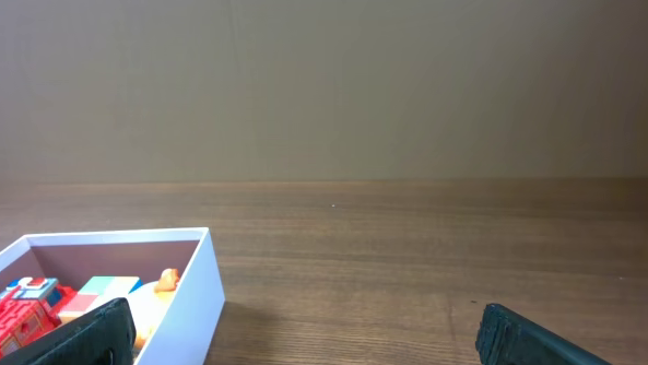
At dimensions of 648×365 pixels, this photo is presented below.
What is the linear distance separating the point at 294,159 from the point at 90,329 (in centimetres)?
55.6

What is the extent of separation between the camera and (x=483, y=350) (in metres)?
0.094

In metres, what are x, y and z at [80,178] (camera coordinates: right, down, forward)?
(-0.489, -0.008, 0.690)

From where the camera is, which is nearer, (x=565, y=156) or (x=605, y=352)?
(x=605, y=352)

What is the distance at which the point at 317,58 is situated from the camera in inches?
21.51

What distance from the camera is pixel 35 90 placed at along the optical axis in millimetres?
616

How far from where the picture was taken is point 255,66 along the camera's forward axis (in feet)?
1.839

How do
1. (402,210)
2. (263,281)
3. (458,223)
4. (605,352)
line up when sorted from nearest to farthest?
(605,352) → (263,281) → (458,223) → (402,210)

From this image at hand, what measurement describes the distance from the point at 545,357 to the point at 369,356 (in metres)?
0.258

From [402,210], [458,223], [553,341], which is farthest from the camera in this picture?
[402,210]

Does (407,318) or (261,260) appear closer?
(407,318)

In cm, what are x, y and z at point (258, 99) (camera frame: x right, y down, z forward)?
(-10.9, -13.6, 58.4)

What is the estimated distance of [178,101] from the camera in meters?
0.599

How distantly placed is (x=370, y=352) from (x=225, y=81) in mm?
460

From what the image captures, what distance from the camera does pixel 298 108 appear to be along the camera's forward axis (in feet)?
1.916

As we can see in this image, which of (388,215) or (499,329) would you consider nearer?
(499,329)

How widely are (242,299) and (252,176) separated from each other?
1.018 feet

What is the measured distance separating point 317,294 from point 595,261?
1.029ft

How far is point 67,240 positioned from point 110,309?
32.4 centimetres

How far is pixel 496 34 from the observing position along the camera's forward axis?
0.508 metres

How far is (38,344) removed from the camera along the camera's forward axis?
6.5 centimetres

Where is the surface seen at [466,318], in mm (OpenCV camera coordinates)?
(134, 128, 336)

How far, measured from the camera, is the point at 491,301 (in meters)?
0.355
